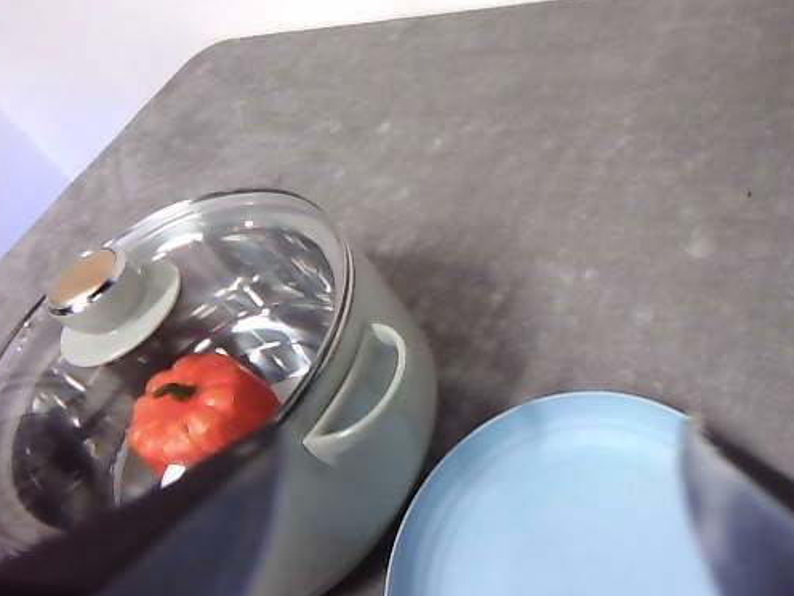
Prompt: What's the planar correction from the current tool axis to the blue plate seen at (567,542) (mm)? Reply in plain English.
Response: The alignment correction needed for the blue plate seen at (567,542) in the gripper's frame is 45 mm to the right and 188 mm down.

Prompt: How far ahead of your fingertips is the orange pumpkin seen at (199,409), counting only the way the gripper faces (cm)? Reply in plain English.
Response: The forward offset of the orange pumpkin seen at (199,409) from the gripper's fingertips along the gripper's axis is 23.5 cm.

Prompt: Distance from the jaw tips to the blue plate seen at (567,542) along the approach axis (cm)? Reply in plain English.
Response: Along the tool axis, the blue plate seen at (567,542) sits beyond the tool tip by 19.8 cm.

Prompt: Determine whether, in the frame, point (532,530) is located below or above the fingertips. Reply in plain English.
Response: Point (532,530) appears below the fingertips in the frame.

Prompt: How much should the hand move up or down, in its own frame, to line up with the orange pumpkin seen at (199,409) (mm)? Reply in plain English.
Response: The gripper's vertical error to the orange pumpkin seen at (199,409), expressed in its own frame, is 128 mm down.

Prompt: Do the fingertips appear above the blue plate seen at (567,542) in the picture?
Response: Yes.

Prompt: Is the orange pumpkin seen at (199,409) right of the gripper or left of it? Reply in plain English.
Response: To center on the orange pumpkin seen at (199,409), the arm must translate left.

